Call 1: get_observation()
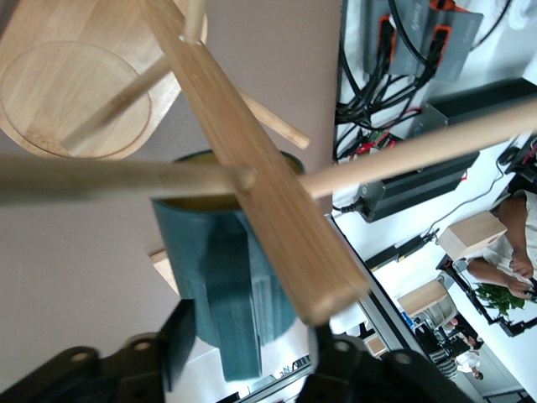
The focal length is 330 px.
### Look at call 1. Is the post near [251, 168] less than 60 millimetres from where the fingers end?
no

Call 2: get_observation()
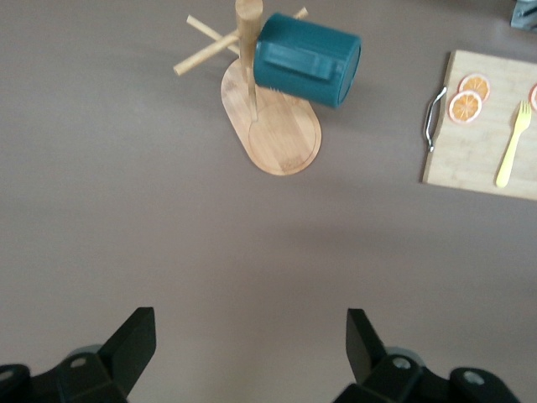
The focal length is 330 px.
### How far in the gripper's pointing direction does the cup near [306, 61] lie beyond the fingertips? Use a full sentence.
Only counting the approach direction, the cup near [306, 61] is forward of the fingertip plane by 178 millimetres.

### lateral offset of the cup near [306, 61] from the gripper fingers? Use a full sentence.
The side offset from the fingertips to the cup near [306, 61] works out to 46 millimetres to the right.

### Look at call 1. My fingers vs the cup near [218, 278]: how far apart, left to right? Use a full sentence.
The left-right offset of the cup near [218, 278] with respect to the end effector is 11 millimetres to the left.

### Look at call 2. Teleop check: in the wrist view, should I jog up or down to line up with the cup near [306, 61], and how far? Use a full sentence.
Seen from the wrist camera, the cup near [306, 61] sits off the gripper axis vertically, at 191 millimetres up.

